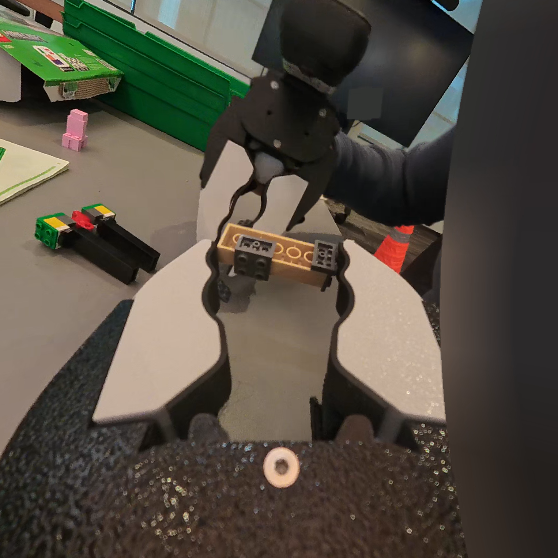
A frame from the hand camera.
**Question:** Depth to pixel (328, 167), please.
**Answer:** 0.223 meters

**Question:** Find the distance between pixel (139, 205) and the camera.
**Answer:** 0.296 meters

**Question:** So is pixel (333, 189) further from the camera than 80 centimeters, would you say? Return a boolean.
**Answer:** false

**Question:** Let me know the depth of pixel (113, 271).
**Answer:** 0.205 meters

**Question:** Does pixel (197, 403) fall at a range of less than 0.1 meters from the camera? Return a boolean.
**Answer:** true

